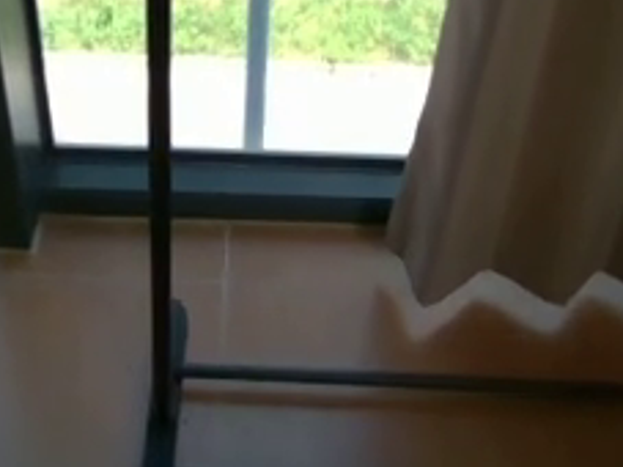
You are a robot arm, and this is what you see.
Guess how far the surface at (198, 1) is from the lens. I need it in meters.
1.280 meters
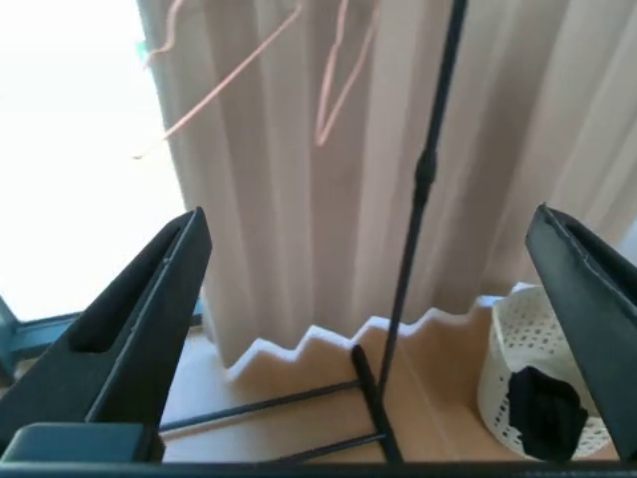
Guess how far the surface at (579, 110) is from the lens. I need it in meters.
1.000 meters
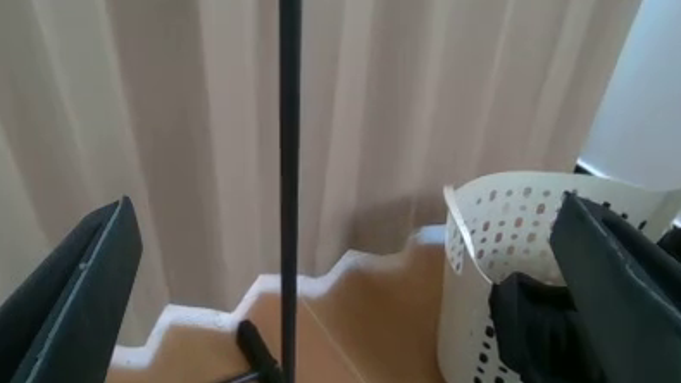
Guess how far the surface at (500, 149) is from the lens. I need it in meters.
1.322 meters
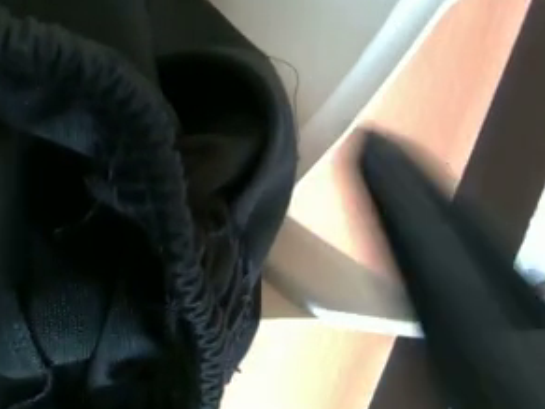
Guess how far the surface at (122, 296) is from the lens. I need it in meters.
0.156 meters
